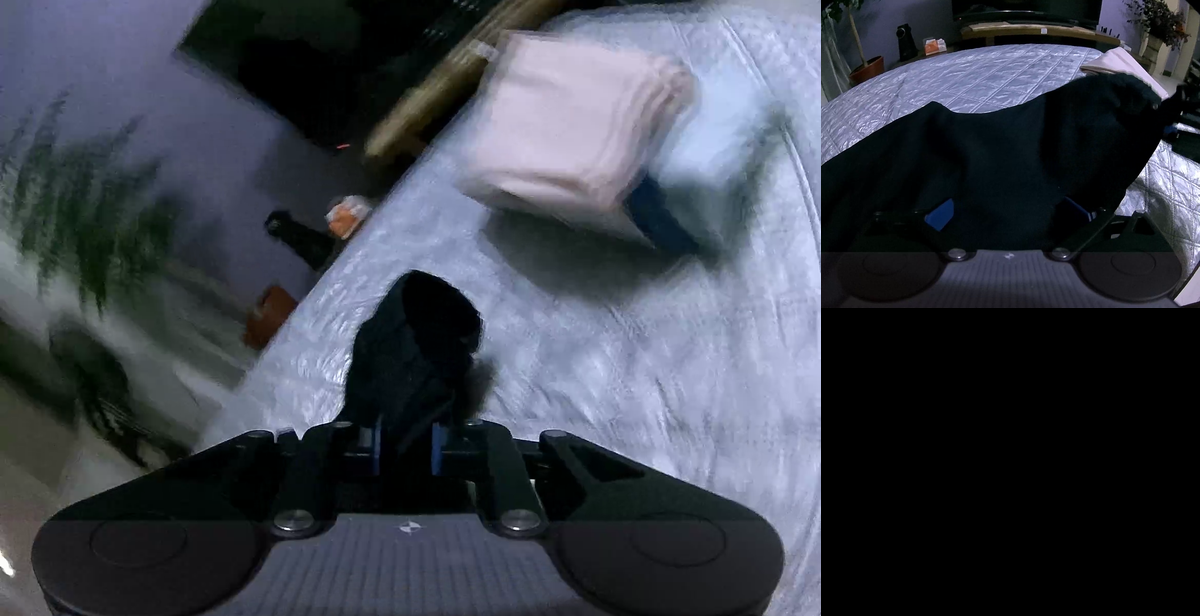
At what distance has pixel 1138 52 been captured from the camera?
1250mm

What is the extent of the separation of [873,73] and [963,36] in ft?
1.753

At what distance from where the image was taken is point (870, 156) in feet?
0.544

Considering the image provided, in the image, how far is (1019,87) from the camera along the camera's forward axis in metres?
0.260

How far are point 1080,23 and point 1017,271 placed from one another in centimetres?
143.3

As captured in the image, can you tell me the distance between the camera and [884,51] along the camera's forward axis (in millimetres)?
833

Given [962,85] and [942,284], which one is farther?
[962,85]

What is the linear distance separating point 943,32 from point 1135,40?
185.8 centimetres

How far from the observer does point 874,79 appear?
352 millimetres

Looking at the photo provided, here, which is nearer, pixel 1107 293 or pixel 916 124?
pixel 1107 293

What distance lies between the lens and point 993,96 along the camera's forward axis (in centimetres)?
24.4

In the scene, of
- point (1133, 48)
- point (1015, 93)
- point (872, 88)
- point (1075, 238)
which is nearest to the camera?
point (1075, 238)

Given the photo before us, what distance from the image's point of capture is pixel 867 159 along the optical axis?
163 millimetres

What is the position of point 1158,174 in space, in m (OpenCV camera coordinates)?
(0.181, 0.013, 0.156)

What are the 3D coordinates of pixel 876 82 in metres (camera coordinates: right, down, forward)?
(-0.349, -0.212, 0.333)

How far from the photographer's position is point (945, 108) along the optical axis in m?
0.197

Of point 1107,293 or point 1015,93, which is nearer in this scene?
point 1107,293

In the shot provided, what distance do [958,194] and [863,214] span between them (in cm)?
10.5

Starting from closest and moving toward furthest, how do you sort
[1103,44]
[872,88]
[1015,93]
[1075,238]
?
[1075,238], [1015,93], [872,88], [1103,44]

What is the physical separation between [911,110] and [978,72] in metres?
0.146

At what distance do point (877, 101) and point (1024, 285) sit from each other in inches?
15.03

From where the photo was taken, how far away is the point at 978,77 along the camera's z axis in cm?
28.8

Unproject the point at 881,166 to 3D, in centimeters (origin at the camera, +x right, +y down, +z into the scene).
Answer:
(-14.1, 0.4, 15.9)
